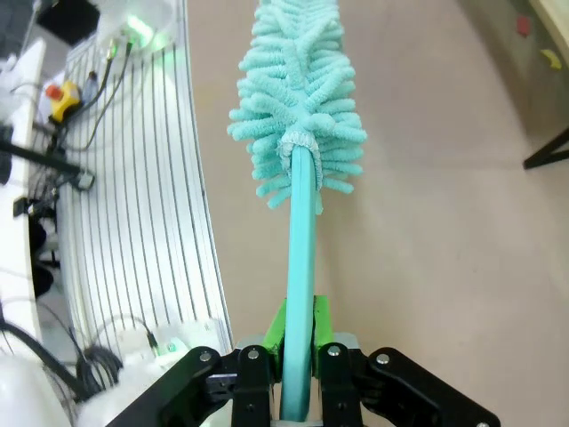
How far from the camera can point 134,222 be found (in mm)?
590

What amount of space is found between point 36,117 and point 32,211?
0.877 feet

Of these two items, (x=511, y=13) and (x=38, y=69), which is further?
(x=38, y=69)

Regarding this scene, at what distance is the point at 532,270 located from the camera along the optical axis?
290mm

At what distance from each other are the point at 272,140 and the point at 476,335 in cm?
31.6

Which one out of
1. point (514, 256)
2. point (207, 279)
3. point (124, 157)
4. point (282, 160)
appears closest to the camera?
point (282, 160)

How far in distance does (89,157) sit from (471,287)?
2.547ft

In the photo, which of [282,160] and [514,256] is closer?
[282,160]

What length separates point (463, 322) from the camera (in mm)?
307

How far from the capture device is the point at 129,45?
599 mm

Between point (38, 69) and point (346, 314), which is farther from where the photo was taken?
point (38, 69)

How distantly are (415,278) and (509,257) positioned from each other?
118mm

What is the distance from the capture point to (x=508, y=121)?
313 millimetres

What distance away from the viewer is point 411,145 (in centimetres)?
34.4

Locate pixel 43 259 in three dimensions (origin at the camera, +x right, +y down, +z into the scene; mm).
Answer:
(-1153, 187, 1234)

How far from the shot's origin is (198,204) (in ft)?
1.827

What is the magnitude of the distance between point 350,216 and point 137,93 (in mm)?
559

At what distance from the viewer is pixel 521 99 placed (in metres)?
0.310

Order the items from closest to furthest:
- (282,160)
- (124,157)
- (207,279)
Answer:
(282,160), (207,279), (124,157)

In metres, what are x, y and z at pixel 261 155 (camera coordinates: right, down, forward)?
(-0.010, -0.032, 0.157)

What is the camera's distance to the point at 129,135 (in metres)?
0.619

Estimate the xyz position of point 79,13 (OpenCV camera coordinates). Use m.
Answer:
(-1.257, -1.276, 1.397)

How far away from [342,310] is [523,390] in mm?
262
